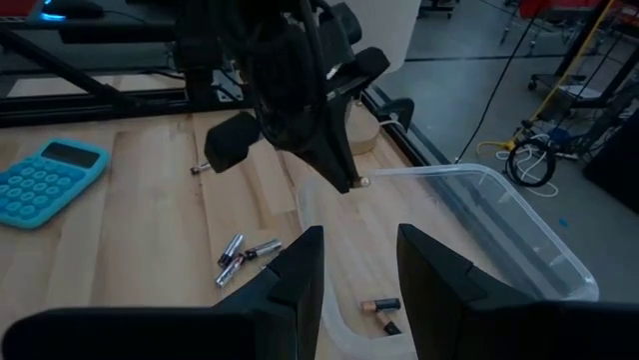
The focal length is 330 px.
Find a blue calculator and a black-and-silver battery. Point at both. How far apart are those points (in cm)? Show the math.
Blue calculator: pixel (47, 179), depth: about 46.0 cm
Black-and-silver battery: pixel (234, 245), depth: about 43.6 cm
Gap across the image: about 28.9 cm
Depth gap = 46.0 - 43.6 = 2.4 cm
Total distance = sqrt(gap across the image^2 + depth gap^2) = sqrt(28.9^2 + 2.4^2) = 29.0 cm
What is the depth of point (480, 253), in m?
0.49
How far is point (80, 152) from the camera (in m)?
0.51
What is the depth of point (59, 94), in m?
0.62
